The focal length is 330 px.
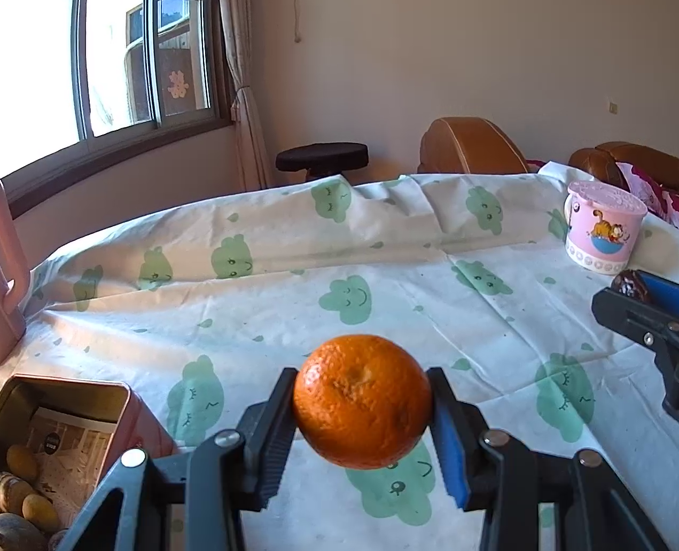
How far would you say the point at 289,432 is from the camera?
92 mm

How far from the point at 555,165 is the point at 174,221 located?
21.56 inches

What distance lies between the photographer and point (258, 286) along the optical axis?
0.300 m

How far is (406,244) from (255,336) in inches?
7.00

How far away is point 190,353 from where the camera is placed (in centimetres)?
22.5

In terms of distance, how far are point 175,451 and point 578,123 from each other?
9.398ft

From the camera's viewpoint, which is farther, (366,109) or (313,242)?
(366,109)

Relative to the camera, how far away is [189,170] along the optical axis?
1658mm

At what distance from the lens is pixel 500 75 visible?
1817 millimetres

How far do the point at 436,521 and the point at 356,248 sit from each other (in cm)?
25.7

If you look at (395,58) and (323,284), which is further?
(395,58)

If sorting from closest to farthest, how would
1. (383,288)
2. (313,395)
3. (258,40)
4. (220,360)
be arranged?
(313,395) → (220,360) → (383,288) → (258,40)

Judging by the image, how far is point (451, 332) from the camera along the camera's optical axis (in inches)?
8.82

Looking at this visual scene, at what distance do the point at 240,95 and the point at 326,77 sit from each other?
0.636 m

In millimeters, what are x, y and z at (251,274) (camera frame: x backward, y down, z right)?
(-320, -2, -88)

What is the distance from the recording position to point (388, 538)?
0.109 m

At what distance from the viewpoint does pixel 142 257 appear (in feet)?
1.036

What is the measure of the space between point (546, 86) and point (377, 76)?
1.269 m

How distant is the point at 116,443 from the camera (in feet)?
0.364

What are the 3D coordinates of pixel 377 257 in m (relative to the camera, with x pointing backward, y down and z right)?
(-0.325, -0.018, 0.038)

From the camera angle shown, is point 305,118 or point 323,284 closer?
point 323,284

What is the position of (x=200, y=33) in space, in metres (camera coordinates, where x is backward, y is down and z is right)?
(-1.589, -1.616, -0.952)

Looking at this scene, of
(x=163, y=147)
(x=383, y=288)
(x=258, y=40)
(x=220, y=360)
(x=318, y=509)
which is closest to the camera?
(x=318, y=509)
